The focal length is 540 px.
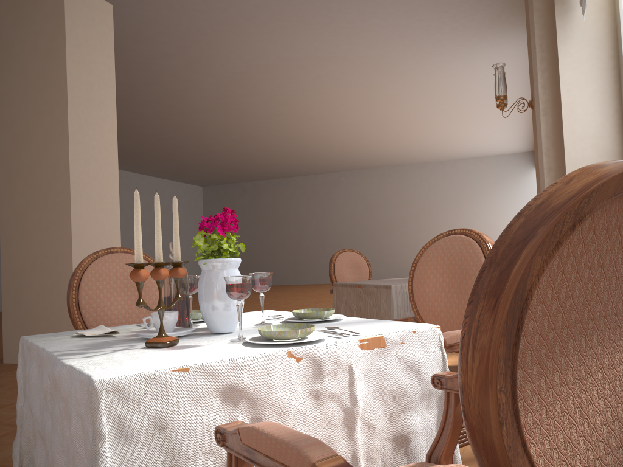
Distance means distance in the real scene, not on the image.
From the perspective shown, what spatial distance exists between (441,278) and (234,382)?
113 cm

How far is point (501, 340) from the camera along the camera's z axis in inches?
19.1

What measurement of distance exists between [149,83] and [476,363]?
956 centimetres

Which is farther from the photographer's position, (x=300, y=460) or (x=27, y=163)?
(x=27, y=163)

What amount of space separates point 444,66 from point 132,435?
9.19 metres

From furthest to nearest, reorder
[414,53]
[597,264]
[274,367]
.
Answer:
[414,53]
[274,367]
[597,264]

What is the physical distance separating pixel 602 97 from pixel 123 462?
3.65 m

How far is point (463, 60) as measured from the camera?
8.83m

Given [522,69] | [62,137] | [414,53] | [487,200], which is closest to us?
[62,137]

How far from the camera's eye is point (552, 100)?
375 centimetres

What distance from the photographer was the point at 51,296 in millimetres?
5006

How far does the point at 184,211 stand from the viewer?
66.2 ft

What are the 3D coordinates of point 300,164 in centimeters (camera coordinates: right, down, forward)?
(-37, -246, 1754)

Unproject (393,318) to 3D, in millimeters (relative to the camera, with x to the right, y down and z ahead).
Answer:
(483, 459, 3161)

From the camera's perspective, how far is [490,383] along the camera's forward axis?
0.49 m

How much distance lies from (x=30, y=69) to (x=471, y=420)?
226 inches

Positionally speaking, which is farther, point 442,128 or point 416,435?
point 442,128

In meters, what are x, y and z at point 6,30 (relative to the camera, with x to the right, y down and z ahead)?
(-2.98, -2.05, 5.27)

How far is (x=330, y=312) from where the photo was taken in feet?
4.70

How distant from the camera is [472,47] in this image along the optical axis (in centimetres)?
827

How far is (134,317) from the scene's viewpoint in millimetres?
2054

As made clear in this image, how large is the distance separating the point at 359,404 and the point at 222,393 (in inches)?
11.9
